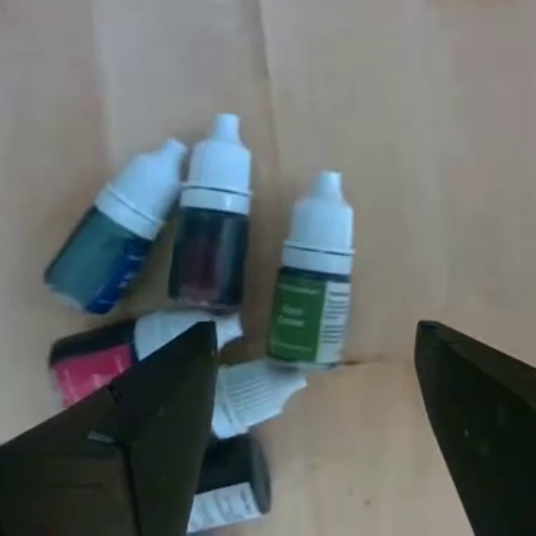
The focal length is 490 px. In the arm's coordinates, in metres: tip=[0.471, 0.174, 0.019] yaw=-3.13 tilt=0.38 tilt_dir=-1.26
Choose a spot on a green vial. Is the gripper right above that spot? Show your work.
Green vial: pixel (305, 291)
Where the gripper would land: (327, 343)
Gap right in the picture ≈ -0.005 m
Gap up in the picture ≈ 0.012 m
Picture right, in the arm's axes = (cos(yaw), sin(yaw)) = (cos(-3.13), sin(-3.13)) = (-1.000, -0.012)
Picture up, in the arm's axes = (-sin(yaw), cos(yaw)) = (0.012, -1.000)
Move = gap right · picture right + gap up · picture up = -0.005 · (-1.000, -0.012) + 0.012 · (0.012, -1.000) = (0.005, -0.012) m
Target = tip + move = (0.471, 0.174) + (0.005, -0.012) = (0.476, 0.162) m
Distance to move = √(0.005² + (-0.012)²) = 0.013 m
Lined up (within 0.02 m)? 0.013 < 0.02, so yes
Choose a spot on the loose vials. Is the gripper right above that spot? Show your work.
Loose vials: pixel (212, 283)
Where the gripper would land: (327, 343)
Gap right in the picture ≈ -0.028 m
Gap up in the picture ≈ 0.014 m
Picture right, in the arm's axes = (cos(yaw), sin(yaw)) = (cos(-3.13), sin(-3.13)) = (-1.000, -0.012)
Picture up, in the arm's axes = (-sin(yaw), cos(yaw)) = (0.012, -1.000)
Move = gap right · picture right + gap up · picture up = -0.028 · (-1.000, -0.012) + 0.014 · (0.012, -1.000) = (0.028, -0.014) m
Target = tip + move = (0.471, 0.174) + (0.028, -0.014) = (0.499, 0.160) m
Distance to move = √(0.028² + (-0.014)²) = 0.031 m
Lined up (within 0.02 m)? 0.031 ≥ 0.02, so no
